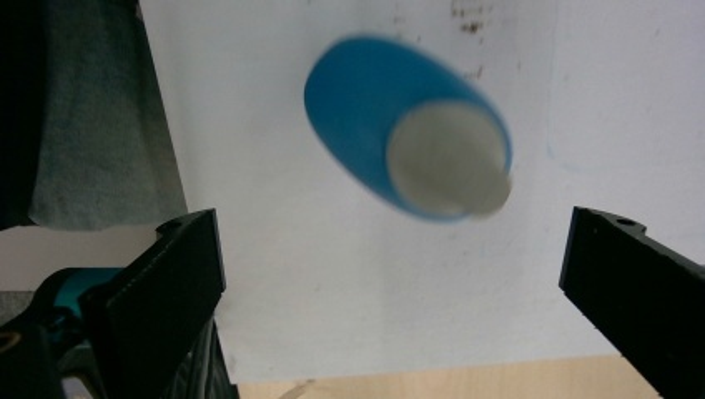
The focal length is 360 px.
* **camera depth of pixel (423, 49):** 27.2 cm
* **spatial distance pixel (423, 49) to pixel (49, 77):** 33.1 cm
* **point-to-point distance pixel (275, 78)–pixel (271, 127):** 3.7 cm
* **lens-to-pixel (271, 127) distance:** 28.7 cm
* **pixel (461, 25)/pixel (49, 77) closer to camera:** Pixel (461, 25)
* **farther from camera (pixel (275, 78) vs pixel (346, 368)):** Pixel (346, 368)
